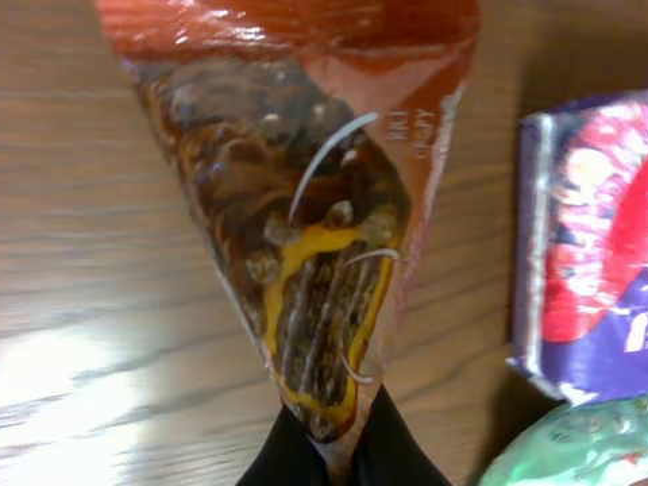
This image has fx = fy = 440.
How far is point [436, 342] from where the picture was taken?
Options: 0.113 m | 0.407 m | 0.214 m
0.214 m
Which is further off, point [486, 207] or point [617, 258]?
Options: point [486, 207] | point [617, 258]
point [486, 207]
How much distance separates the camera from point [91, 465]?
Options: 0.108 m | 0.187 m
0.187 m
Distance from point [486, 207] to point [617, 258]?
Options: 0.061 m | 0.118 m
0.061 m
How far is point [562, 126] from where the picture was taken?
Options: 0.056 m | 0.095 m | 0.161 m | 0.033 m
0.161 m
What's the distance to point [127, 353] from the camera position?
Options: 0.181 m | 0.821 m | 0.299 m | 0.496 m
0.181 m
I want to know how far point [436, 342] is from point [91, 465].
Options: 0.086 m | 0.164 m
0.164 m
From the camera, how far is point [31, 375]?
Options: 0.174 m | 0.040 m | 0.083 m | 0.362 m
0.174 m
